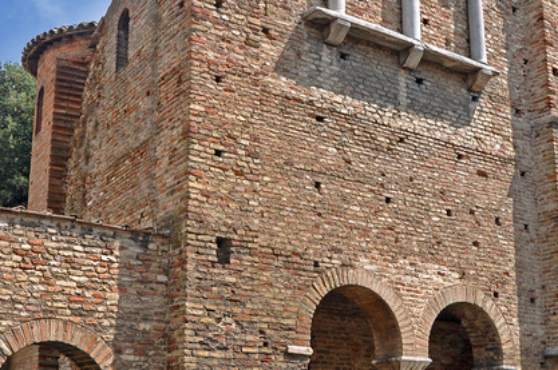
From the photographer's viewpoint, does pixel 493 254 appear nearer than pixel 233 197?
No

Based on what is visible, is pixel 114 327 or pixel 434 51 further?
pixel 434 51

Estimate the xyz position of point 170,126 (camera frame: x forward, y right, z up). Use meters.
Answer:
(12.11, -1.41, 0.77)

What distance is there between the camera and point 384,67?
14.0 metres

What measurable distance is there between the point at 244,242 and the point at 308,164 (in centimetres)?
157

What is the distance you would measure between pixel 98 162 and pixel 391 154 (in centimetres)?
504

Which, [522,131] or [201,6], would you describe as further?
[522,131]

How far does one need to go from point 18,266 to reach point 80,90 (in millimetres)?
8811

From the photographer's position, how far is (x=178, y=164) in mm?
11734

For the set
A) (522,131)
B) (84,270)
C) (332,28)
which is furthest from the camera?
(522,131)

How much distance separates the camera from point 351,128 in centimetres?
1328

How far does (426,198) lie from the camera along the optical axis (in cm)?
1387

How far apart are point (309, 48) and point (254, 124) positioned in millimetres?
1652

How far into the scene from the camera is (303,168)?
1261 cm

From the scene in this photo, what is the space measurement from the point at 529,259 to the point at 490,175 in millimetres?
1518

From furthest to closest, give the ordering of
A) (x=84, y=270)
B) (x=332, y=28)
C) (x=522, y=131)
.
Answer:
(x=522, y=131), (x=332, y=28), (x=84, y=270)

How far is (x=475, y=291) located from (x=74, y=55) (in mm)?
9801

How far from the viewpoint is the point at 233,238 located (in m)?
11.7

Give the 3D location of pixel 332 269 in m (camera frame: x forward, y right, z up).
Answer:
(12.55, 0.72, -1.13)

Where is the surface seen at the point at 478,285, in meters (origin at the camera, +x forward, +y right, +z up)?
(14.13, 3.04, -1.53)

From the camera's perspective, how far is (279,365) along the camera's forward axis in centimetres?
1173

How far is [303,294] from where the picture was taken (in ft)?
40.0

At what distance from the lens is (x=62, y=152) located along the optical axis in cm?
1820
